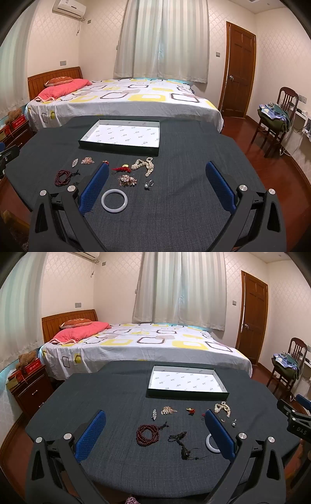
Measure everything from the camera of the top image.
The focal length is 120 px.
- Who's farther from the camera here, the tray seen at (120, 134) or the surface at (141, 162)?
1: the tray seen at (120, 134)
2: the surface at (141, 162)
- 1
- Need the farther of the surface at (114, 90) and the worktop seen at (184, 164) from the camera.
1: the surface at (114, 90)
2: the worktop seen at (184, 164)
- 1
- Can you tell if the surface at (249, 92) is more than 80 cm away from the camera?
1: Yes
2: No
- 1
